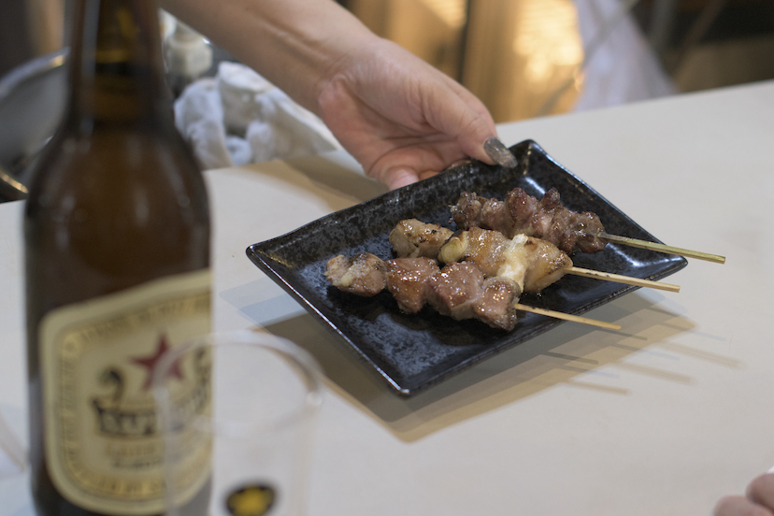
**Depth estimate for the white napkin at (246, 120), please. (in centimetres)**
76.9cm

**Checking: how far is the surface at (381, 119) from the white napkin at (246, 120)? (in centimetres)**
11.8cm

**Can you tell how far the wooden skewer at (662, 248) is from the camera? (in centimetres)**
56.5cm

